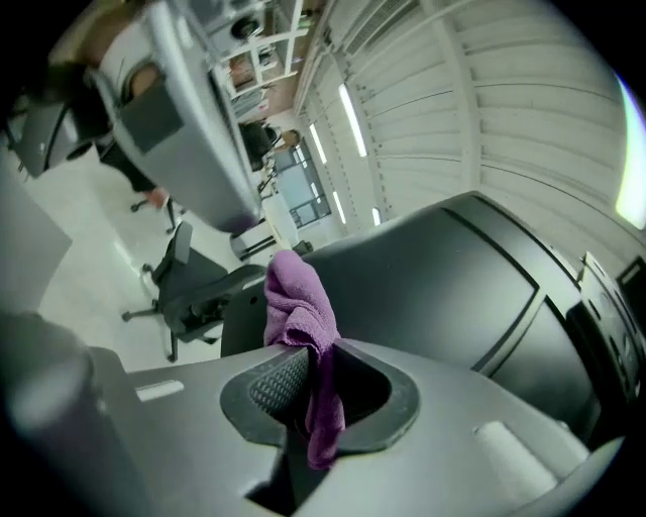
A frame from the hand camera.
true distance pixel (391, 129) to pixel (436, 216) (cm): 251.2
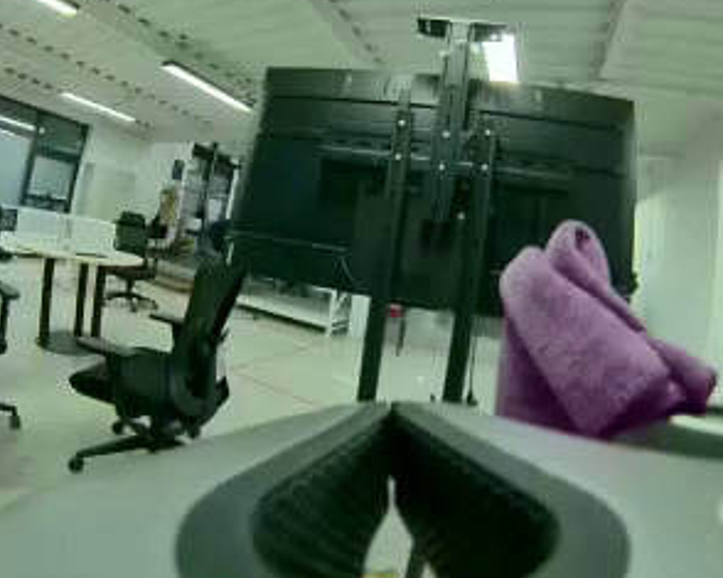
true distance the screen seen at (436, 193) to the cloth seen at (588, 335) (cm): 83.5
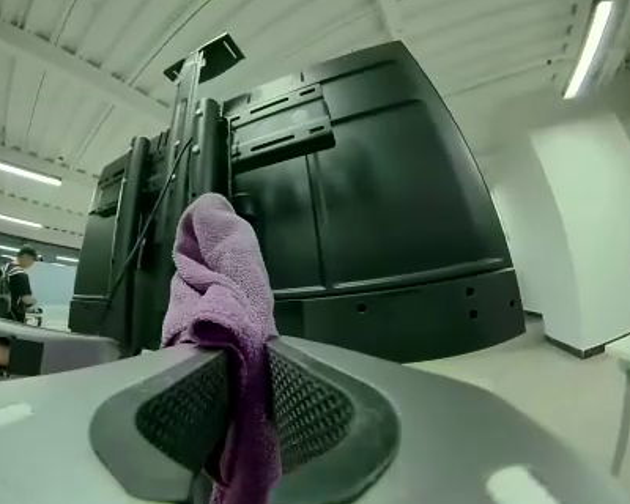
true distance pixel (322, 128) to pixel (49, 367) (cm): 41.6
